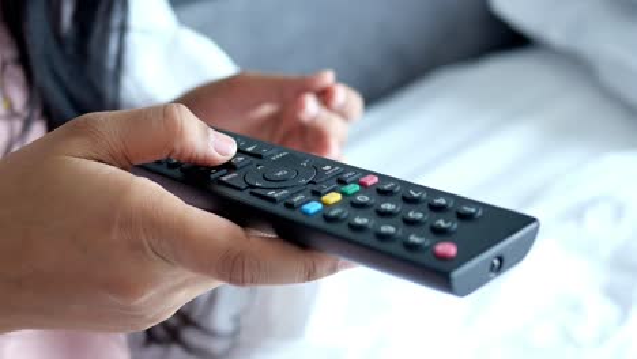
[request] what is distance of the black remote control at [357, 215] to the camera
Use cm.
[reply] About 51 centimeters
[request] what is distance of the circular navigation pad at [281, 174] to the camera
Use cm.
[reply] About 55 centimeters
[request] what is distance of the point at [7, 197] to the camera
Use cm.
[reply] About 54 centimeters
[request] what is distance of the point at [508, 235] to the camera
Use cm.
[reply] About 49 centimeters
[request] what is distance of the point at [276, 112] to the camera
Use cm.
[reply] About 74 centimeters
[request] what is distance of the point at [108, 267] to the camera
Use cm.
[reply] About 52 centimeters
